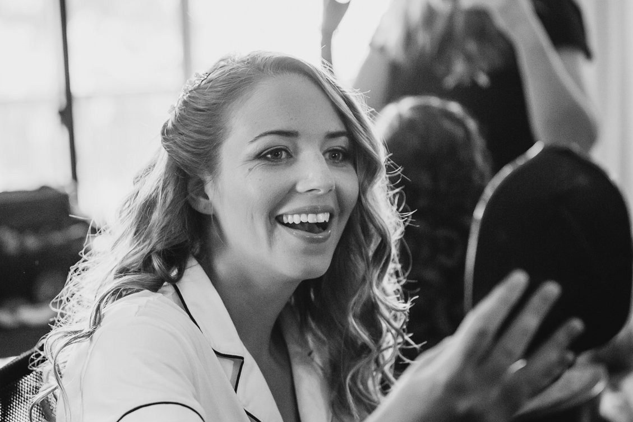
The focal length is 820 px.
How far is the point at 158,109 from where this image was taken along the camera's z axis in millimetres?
4800

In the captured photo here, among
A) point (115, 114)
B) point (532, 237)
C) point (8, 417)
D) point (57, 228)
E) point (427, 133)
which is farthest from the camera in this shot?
point (115, 114)

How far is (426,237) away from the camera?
1.79 meters

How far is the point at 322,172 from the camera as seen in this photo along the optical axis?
3.66ft

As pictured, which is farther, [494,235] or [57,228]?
[57,228]

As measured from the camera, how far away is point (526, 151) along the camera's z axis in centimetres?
328

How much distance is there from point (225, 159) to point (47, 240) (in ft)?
6.83

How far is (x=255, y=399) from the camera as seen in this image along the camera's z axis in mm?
1104

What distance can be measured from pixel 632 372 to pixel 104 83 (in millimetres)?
3093

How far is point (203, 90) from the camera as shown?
1.20m

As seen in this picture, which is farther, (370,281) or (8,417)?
(370,281)

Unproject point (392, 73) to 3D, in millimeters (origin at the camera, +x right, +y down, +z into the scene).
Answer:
(300, -544, 3235)

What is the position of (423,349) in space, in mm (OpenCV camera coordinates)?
(232, 301, 1803)

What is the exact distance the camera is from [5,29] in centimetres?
478

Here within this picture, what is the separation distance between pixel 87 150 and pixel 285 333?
144 inches

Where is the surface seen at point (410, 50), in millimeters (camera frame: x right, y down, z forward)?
(373, -634, 3245)

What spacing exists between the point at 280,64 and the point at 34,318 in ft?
6.74

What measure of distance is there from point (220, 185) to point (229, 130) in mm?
80

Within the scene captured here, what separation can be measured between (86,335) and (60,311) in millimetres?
278

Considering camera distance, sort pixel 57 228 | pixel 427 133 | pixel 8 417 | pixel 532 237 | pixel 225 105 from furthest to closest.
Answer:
pixel 57 228
pixel 427 133
pixel 532 237
pixel 225 105
pixel 8 417

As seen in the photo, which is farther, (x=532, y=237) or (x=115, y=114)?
(x=115, y=114)

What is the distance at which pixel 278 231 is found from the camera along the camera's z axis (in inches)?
44.2

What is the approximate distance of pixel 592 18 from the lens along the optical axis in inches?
145
